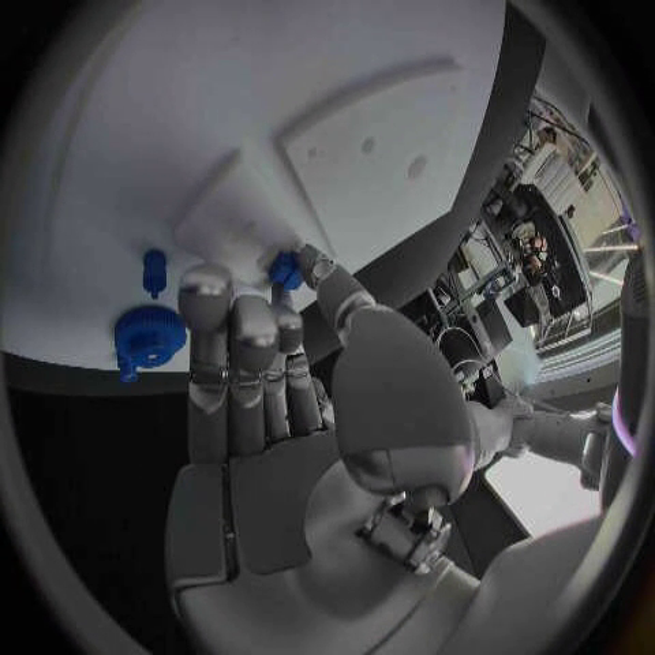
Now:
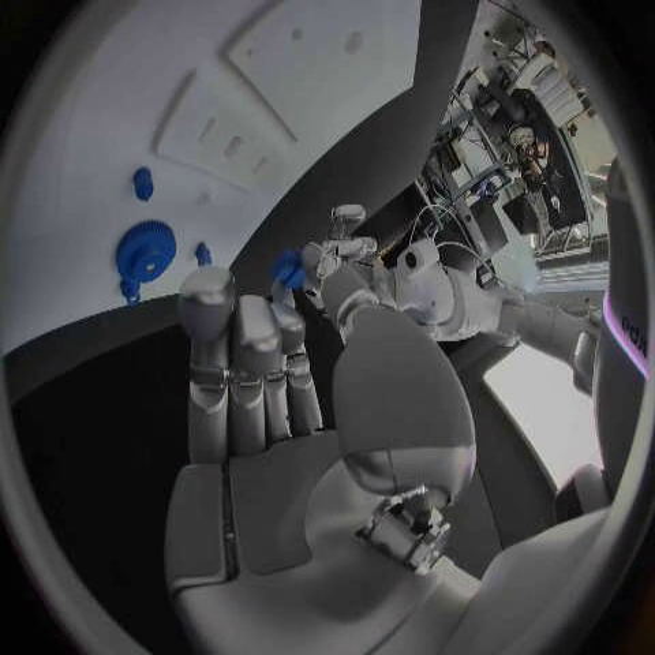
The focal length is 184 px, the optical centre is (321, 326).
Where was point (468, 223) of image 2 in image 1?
[474, 323]
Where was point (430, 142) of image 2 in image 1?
[450, 255]
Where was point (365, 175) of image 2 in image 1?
[387, 287]
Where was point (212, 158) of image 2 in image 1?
[240, 261]
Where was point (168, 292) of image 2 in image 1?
[169, 369]
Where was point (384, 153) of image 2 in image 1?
[409, 268]
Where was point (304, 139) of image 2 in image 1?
[343, 256]
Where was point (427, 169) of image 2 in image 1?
[440, 276]
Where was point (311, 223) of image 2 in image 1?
[328, 327]
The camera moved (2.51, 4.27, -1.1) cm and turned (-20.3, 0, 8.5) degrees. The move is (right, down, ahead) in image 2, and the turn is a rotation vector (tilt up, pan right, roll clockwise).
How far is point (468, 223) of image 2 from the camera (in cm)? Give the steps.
Same point in image 1: (474, 323)
Lens distortion: too large to triangulate
Depth ~ 82.6 cm
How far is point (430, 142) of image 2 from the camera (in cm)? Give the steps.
Same point in image 1: (450, 255)
Lens distortion: too large to triangulate
Depth ~ 30.0 cm
